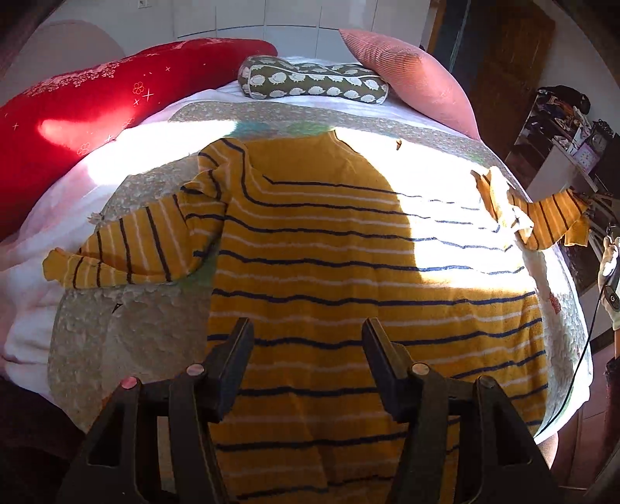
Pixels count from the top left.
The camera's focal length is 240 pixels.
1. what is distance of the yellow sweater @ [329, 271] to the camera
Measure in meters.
The depth is 0.227m.
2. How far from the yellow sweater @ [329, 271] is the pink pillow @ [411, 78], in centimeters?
Roughly 52.1cm in a straight line.
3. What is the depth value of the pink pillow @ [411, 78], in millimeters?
Estimated at 399mm.
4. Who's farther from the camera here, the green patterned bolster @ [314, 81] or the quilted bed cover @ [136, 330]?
the green patterned bolster
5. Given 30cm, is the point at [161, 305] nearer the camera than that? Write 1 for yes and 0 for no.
1
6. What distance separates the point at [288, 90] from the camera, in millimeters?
I'd say 491mm.
